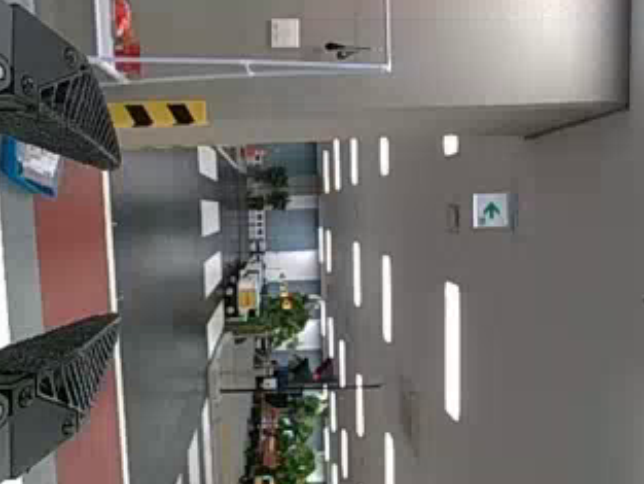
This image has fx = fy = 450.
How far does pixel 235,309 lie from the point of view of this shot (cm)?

915.0 centimeters.

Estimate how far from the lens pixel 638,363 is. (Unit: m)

2.149 meters.

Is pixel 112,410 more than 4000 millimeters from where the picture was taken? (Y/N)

N.

